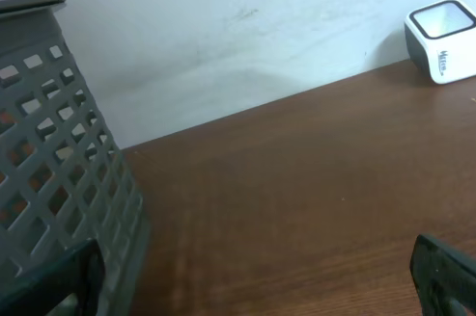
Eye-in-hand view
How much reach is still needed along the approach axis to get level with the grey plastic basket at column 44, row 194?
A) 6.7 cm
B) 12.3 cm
B
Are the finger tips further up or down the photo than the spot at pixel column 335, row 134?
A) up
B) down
B
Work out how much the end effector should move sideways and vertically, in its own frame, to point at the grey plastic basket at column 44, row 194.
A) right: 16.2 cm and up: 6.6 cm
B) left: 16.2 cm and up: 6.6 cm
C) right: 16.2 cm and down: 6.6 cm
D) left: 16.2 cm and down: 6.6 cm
D
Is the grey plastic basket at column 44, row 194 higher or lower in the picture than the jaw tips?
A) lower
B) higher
B
